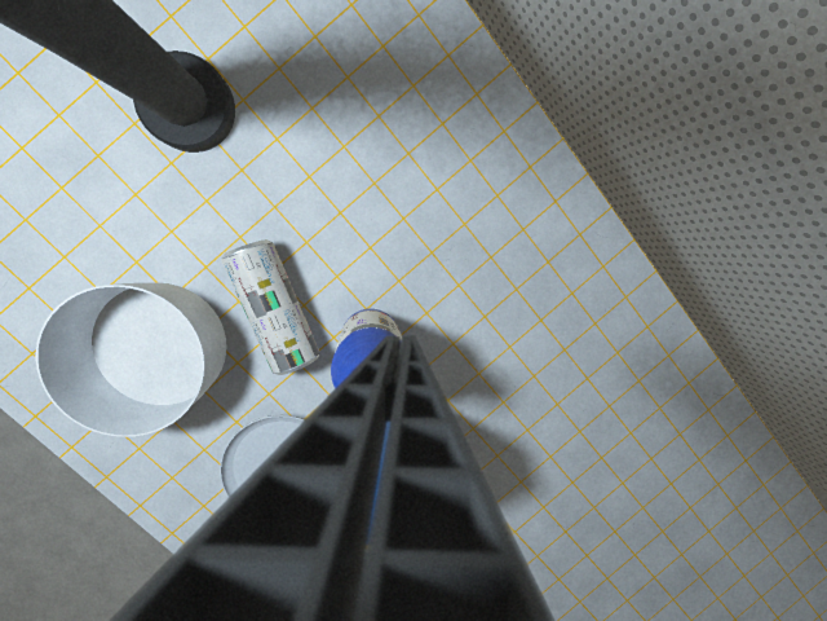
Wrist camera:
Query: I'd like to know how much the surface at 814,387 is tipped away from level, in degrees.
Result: 90 degrees
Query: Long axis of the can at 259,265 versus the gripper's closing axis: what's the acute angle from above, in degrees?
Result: 69 degrees
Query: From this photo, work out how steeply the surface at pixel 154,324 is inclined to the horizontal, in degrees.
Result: 0 degrees
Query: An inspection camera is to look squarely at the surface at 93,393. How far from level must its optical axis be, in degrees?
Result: 3 degrees
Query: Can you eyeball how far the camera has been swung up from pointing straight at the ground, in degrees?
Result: 11 degrees
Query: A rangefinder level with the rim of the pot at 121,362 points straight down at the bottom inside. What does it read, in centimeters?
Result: 6.8 cm
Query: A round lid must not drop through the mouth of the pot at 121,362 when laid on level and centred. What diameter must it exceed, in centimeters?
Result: 14.0 cm
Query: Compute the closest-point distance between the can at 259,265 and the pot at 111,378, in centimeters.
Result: 3.6 cm
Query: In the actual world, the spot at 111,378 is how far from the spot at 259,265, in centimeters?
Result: 21.5 cm
